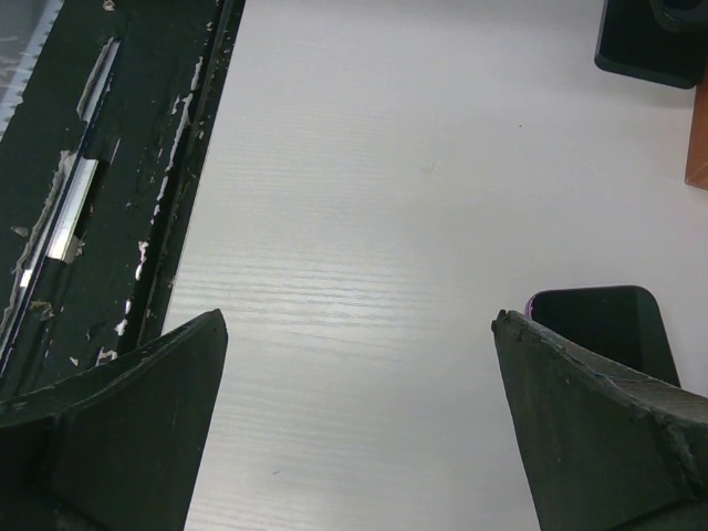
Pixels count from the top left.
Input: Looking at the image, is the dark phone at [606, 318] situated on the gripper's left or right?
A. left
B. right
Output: B
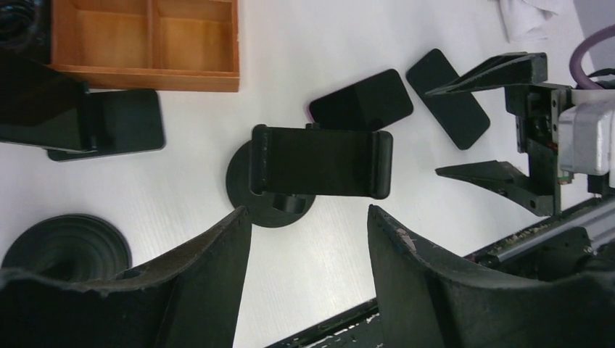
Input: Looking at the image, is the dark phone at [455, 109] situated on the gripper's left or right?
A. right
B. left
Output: A
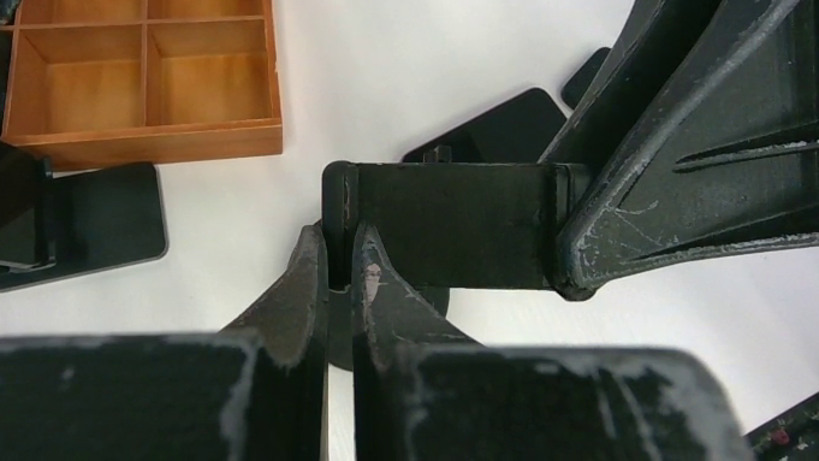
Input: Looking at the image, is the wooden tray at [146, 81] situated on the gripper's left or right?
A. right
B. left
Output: B
